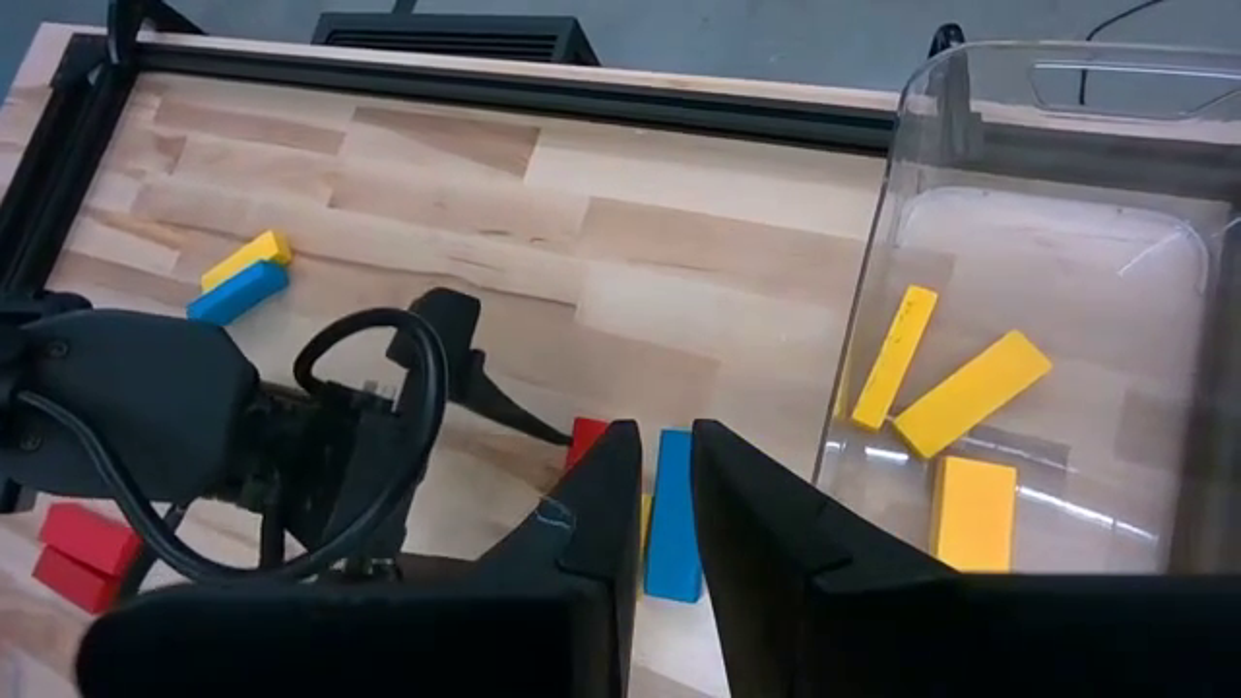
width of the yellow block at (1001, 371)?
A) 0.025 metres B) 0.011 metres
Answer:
A)
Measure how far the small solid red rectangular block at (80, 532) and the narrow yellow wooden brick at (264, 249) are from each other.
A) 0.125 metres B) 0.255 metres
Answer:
B)
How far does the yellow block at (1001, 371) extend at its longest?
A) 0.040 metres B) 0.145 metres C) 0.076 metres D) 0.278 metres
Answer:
C)
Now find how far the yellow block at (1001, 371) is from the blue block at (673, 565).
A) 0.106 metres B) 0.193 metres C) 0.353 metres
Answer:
B)
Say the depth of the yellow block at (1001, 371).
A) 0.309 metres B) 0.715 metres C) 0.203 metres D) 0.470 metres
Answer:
A)
